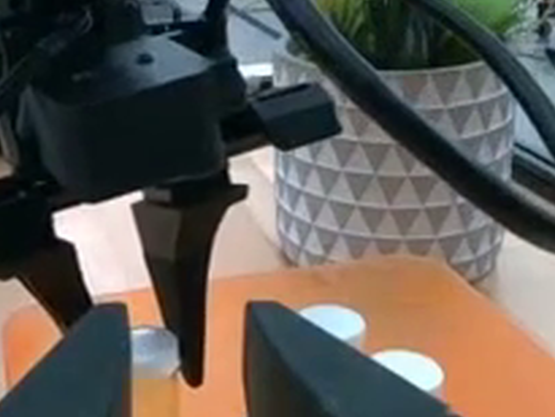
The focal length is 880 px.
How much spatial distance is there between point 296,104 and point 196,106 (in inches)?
3.29

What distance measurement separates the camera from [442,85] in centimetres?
45.5

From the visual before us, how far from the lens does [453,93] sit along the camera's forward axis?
45.7 centimetres

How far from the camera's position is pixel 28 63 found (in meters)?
0.268

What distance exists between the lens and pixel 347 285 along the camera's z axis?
38.6 cm

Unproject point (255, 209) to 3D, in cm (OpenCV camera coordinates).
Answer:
(-1.7, 0.1, 61.0)

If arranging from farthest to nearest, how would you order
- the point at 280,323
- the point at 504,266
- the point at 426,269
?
the point at 504,266 > the point at 426,269 > the point at 280,323

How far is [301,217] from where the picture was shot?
1.666 ft

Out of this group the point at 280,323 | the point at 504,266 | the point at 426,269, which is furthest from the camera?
the point at 504,266

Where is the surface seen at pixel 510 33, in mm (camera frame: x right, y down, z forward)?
(119, -92, 488)

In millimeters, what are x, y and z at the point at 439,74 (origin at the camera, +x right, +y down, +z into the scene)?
(77, -66, 452)

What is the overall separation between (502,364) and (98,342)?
273 millimetres

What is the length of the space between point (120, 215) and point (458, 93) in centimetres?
24.9

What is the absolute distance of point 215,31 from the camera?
299mm

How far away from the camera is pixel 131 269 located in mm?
526

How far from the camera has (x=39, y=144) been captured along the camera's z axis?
0.283 meters

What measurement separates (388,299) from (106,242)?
228 millimetres

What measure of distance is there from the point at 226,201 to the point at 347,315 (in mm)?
72

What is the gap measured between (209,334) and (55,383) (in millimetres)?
298

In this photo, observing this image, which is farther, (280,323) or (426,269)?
(426,269)

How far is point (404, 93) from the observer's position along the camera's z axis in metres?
0.454

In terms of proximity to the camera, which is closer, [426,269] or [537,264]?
[426,269]

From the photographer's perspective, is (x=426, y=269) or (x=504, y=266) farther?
(x=504, y=266)
